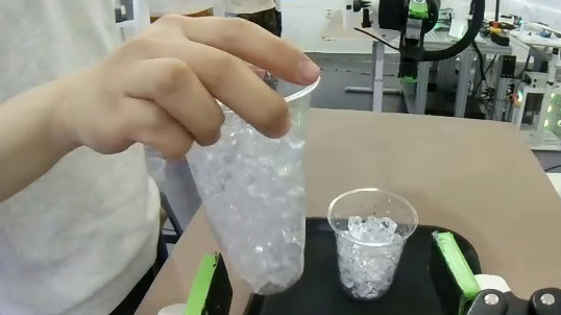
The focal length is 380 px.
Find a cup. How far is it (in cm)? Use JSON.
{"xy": [371, 220], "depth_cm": 40.5}
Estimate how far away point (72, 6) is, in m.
0.323
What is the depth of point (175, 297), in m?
0.392
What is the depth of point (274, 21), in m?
2.273
